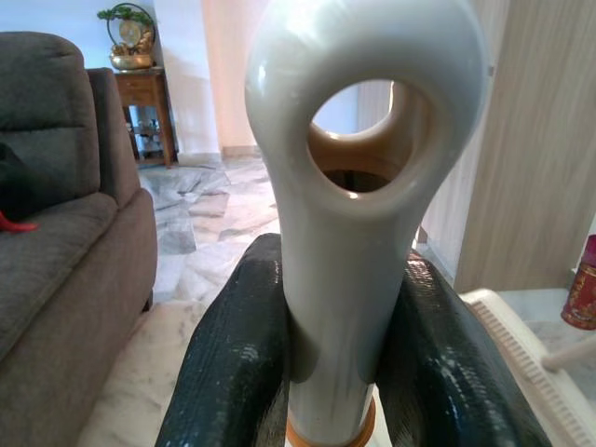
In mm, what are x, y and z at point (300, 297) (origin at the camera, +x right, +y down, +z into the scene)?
(0, 13, 64)

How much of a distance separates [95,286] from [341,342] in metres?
0.935

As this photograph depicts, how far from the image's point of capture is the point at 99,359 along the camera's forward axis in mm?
882

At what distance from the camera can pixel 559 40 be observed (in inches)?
38.69

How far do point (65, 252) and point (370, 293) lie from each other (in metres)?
0.908

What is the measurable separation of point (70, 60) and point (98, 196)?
32.3 cm

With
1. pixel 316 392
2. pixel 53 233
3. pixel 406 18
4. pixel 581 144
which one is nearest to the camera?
pixel 406 18

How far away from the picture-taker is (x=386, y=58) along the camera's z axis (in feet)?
0.202

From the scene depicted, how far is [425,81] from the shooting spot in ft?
0.220

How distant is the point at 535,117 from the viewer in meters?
1.071

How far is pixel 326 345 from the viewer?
0.068 meters

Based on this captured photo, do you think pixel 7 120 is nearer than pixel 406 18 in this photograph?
No

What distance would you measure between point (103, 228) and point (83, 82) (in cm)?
35.9

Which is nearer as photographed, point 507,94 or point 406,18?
point 406,18

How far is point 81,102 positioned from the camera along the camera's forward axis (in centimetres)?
90.9

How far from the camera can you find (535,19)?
95.6 cm

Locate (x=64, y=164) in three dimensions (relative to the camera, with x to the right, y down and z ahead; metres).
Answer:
(-0.564, -0.137, 0.894)

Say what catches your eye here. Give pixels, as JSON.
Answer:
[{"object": "broom handle", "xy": [359, 234]}]
